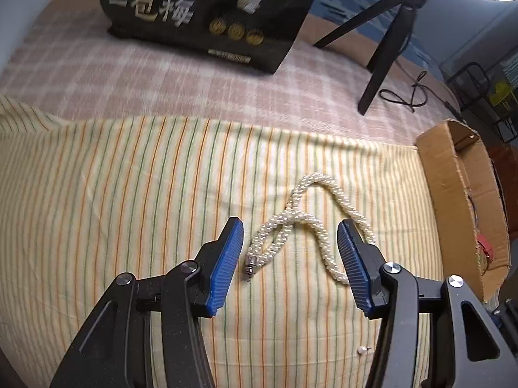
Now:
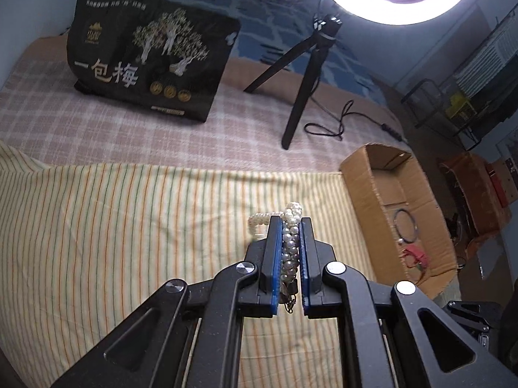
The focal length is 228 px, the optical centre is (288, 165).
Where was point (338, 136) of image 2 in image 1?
[411, 107]
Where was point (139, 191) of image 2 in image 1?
[191, 153]
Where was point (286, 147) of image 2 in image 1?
[363, 112]
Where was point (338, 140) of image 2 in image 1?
[410, 112]
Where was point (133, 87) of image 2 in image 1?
[185, 26]
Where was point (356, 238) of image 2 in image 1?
[431, 222]
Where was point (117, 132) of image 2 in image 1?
[161, 80]
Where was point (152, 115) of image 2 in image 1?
[208, 61]
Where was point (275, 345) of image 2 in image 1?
[346, 345]
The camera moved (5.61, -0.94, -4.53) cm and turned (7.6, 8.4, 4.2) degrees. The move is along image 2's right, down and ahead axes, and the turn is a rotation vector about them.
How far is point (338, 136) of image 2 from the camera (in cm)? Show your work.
Match in image 1: (411, 107)
Lens distortion: too large to triangulate
Estimated depth ≈ 42.7 cm
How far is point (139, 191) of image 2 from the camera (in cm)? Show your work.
Match in image 1: (191, 153)
Lens distortion: too large to triangulate
Estimated depth ≈ 20.1 cm
